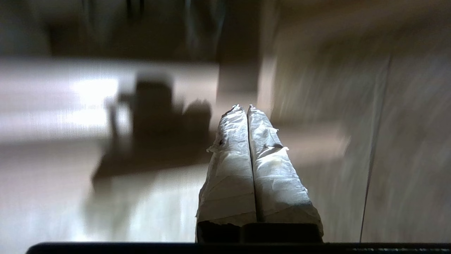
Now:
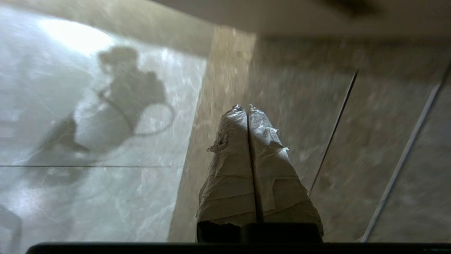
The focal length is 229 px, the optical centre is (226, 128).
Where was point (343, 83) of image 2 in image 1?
[376, 71]
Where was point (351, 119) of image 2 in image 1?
[397, 110]
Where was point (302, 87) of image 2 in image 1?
[329, 85]
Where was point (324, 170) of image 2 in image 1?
[376, 175]
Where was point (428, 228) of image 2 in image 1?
out of view
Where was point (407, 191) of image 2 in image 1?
out of view
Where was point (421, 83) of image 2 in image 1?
out of view
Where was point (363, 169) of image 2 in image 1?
[428, 168]
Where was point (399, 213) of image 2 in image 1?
out of view
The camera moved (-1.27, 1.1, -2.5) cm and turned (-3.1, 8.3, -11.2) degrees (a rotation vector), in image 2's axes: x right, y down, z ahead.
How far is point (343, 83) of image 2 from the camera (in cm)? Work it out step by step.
Match in image 1: (376, 71)
Lens distortion: small
Without the rotation = (376, 71) rotated by (3.1, -8.3, 11.2) degrees = (342, 88)
Shift in y = 88 − 83 = 5 px, too small to triangulate
Estimated depth ≈ 30.5 cm
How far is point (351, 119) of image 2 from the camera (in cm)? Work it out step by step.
Match in image 1: (397, 110)
Lens distortion: small
Without the rotation = (397, 110) rotated by (3.1, -8.3, 11.2) degrees = (352, 127)
Shift in y = 127 − 119 = 8 px, too small to triangulate
Estimated depth ≈ 29.0 cm
